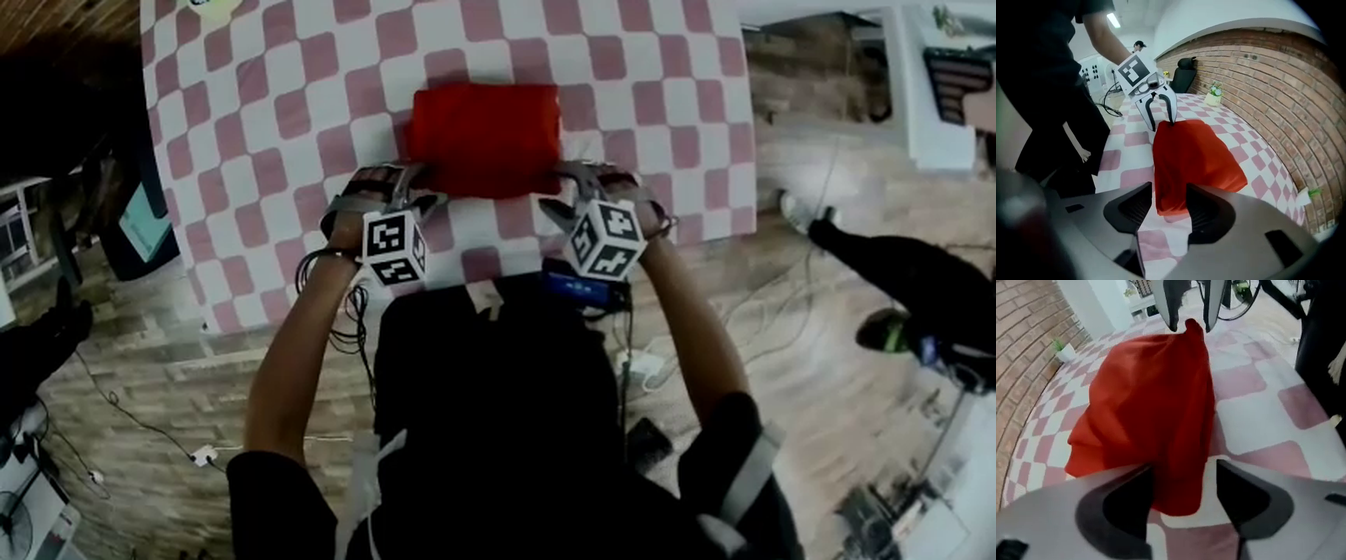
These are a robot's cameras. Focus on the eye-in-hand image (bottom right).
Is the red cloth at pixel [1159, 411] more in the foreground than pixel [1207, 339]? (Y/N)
Y
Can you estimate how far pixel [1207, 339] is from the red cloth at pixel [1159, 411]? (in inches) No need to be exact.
around 9 in
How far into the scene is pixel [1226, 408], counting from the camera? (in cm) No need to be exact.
around 17 cm
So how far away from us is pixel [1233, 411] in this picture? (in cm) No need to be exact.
around 17 cm
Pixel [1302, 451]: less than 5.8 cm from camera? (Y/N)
N
